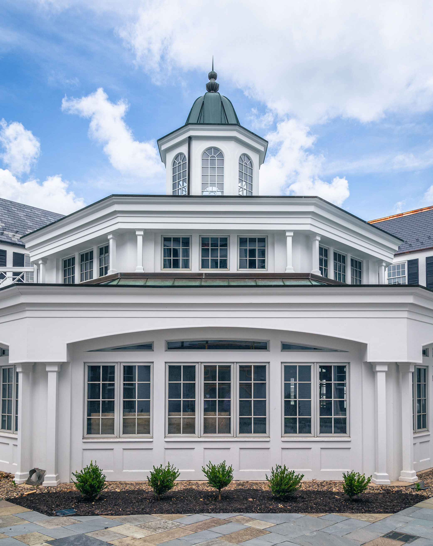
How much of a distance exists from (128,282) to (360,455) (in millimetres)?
6875

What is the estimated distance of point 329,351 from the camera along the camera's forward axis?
35.9 feet

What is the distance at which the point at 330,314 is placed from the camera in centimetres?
1068

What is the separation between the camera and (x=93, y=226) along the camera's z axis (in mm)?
13961

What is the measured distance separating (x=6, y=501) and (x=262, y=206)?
364 inches

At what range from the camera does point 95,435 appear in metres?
10.6

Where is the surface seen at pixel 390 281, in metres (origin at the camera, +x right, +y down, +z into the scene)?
(9.27, 0.46, 25.19)

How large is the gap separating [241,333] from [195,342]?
1084 mm

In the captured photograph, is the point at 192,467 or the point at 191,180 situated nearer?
the point at 192,467

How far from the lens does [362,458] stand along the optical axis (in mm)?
10555

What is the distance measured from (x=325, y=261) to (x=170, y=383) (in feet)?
20.9

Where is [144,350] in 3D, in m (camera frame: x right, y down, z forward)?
(-1.65, 1.77, 10.85)

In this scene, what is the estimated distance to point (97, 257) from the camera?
14305 mm

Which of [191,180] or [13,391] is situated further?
[191,180]

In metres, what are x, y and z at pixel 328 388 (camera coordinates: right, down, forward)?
(2.56, 2.65, 10.86)

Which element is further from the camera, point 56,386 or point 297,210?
point 297,210

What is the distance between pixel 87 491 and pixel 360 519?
196 inches

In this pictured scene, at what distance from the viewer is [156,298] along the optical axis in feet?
34.7

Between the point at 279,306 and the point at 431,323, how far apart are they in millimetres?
4010

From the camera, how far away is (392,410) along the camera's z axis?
10.7 meters

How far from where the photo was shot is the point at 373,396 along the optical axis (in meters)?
10.7
